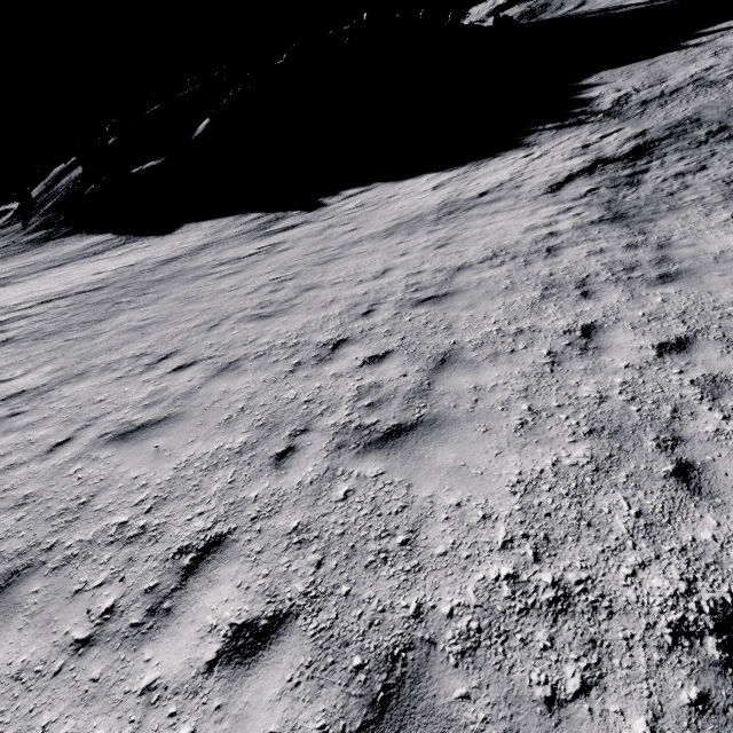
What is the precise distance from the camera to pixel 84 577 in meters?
3.66

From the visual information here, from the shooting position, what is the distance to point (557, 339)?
558cm

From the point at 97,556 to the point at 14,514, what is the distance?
187cm

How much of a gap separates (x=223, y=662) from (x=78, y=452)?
446 centimetres

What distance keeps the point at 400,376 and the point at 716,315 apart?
460 centimetres

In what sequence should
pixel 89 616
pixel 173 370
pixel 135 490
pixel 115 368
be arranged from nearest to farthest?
pixel 89 616 → pixel 135 490 → pixel 173 370 → pixel 115 368

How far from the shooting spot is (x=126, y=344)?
9477 mm

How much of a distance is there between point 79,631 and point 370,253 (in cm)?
1109

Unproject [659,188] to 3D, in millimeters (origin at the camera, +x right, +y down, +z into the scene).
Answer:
(8845, -5383, 11078)

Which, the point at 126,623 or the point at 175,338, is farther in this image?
the point at 175,338

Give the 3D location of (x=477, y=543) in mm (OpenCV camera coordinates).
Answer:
(951, 1522, 3152)

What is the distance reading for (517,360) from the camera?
5336 millimetres

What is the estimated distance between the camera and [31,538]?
4.26m

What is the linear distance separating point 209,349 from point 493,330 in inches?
231

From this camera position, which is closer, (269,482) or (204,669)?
(204,669)

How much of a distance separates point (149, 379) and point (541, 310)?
24.8ft

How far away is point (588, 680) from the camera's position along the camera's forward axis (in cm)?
227

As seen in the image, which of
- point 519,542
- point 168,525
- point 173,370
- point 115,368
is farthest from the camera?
point 115,368

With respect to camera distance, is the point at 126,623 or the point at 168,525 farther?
the point at 168,525

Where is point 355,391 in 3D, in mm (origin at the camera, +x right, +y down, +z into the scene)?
(-163, 370, 5504)

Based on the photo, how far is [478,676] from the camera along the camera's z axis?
7.86 feet

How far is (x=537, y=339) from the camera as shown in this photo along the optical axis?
5684 millimetres

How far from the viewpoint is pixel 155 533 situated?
396 cm
